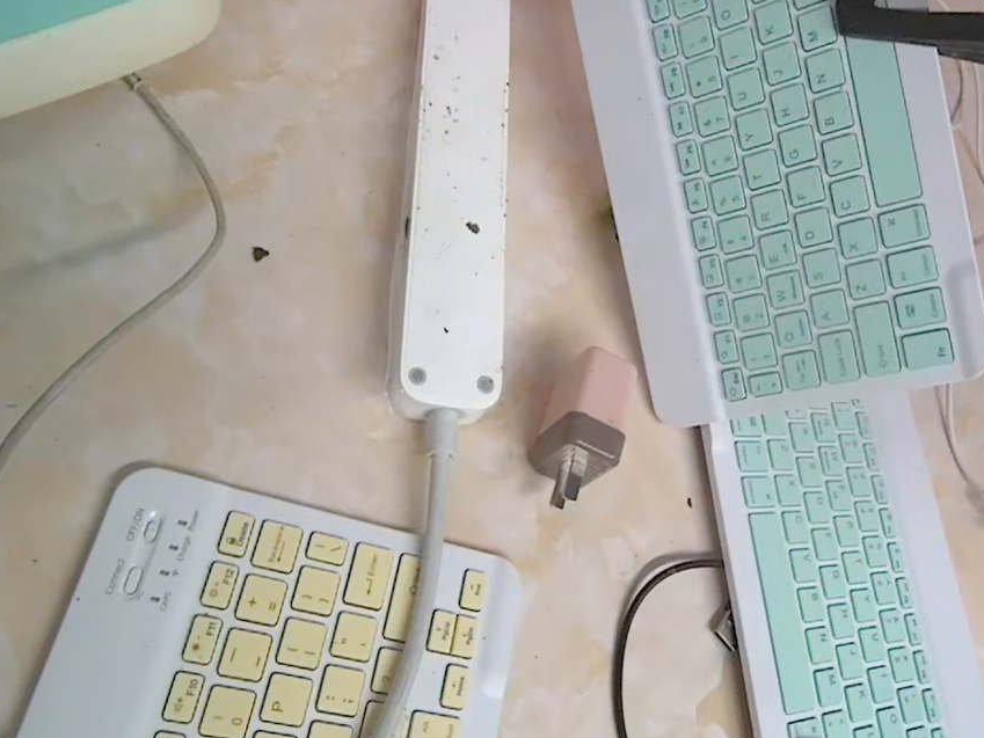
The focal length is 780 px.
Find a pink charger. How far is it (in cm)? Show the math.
Position in the image: (581, 421)
Endpoints: (553, 507), (612, 352)
Apparent span = √((612 − 553)² + (507 − 352)²) = 166 px
Physical span ≈ 6.5 cm
Depth = focal length × physical span ÷ apparent span = 780 × 6.5 ÷ 166 = 30.5 cm
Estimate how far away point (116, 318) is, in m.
0.28
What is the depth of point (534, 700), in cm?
30.5
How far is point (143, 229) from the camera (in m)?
0.30
